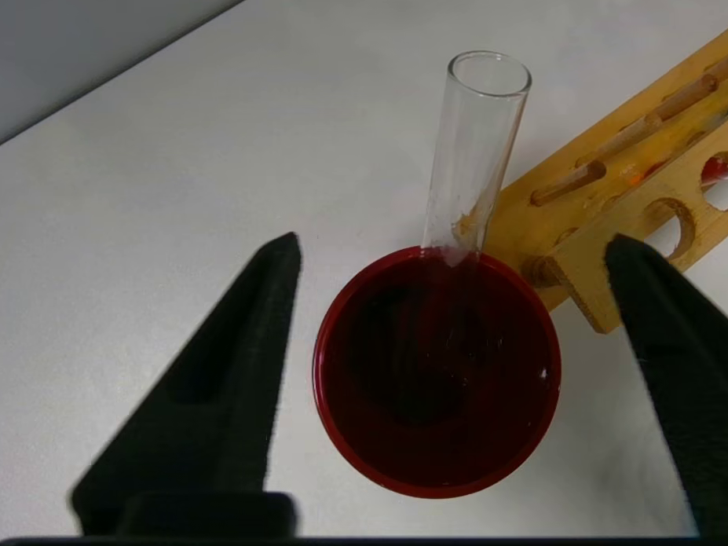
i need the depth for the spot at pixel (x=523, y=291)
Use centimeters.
~16.3 centimeters.
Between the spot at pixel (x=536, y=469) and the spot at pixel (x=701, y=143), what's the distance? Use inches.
~6.6 inches.
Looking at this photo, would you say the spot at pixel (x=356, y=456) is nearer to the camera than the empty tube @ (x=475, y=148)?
No.
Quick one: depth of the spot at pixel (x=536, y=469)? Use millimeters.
~248 millimeters.
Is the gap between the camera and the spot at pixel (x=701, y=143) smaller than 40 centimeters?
Yes.
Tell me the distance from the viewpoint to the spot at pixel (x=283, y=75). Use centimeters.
~26.0 centimeters.
